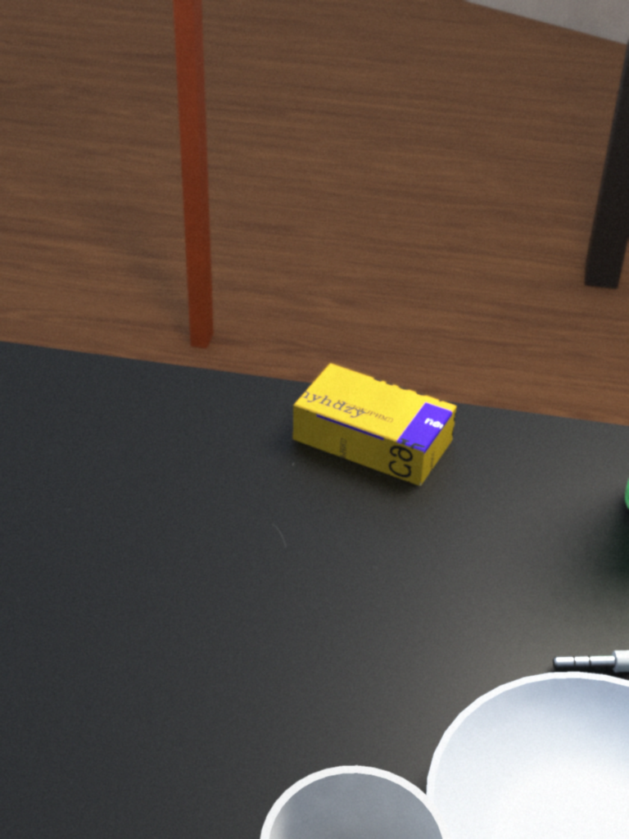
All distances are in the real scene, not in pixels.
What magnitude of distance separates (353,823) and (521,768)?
11.2 cm

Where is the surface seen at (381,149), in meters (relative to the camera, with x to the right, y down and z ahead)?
(0.161, -0.651, 2.985)

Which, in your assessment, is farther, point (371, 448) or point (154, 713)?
point (371, 448)

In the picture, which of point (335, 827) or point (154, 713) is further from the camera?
point (154, 713)

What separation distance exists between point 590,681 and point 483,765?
0.209ft

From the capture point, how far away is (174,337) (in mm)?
2378

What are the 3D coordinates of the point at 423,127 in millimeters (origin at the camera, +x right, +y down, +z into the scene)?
(272, -726, 3080)

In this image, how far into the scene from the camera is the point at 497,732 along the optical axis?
0.555 meters

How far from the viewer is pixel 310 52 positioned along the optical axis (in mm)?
3410

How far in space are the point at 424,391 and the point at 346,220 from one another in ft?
2.013

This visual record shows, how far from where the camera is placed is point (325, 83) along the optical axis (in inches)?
128.48

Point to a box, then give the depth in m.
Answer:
[374,424], 0.702 m

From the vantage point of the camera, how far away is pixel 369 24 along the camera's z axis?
11.726ft

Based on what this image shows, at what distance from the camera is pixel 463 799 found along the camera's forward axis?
1.744 feet

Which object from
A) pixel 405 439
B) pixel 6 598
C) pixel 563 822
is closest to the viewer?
pixel 563 822

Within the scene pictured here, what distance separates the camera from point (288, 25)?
355.1cm

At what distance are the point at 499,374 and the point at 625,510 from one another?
163.5cm

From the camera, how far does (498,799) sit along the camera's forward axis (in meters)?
0.541
